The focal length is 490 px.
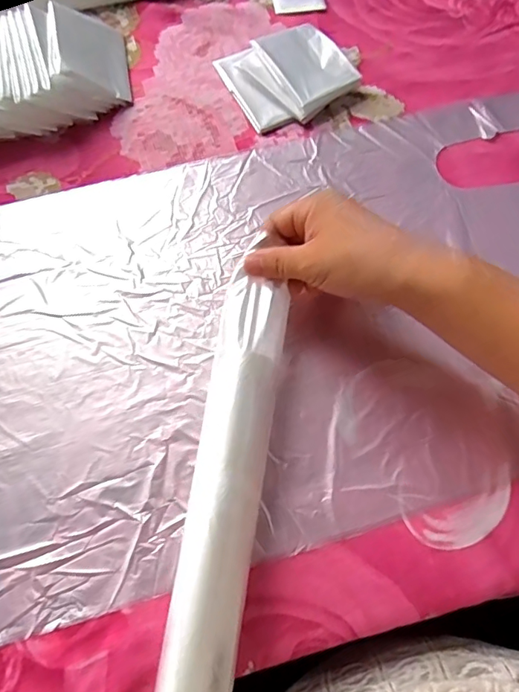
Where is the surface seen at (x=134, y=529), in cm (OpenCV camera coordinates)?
(-8.0, 11.7, 31.6)

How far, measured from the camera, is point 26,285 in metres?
0.369

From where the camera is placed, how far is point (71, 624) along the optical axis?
0.976 feet

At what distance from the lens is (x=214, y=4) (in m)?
0.455

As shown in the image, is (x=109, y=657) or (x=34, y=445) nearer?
(x=109, y=657)

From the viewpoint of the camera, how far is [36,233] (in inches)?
15.02

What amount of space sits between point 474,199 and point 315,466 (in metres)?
0.247

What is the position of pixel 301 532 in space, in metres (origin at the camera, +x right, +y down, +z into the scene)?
(0.027, 0.119, 0.316)

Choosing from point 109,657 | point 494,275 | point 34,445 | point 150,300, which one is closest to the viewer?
point 494,275

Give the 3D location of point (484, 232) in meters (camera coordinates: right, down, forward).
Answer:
(0.175, -0.088, 0.384)

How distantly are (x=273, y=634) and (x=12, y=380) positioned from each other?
241mm

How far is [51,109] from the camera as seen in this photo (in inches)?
15.45

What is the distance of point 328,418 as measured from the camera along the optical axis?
340 mm

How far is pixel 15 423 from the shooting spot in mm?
337

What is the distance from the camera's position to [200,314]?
1.193 feet

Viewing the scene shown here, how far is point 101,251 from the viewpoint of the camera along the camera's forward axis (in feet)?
1.241

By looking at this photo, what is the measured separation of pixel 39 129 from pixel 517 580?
478mm

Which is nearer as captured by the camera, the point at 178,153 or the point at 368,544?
the point at 368,544

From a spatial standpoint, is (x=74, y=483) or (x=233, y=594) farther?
(x=74, y=483)

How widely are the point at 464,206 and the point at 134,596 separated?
368 millimetres

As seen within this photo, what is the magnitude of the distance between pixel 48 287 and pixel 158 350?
0.098 meters

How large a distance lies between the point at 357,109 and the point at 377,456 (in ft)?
0.959

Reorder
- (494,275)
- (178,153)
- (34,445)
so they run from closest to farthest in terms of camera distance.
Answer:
1. (494,275)
2. (34,445)
3. (178,153)
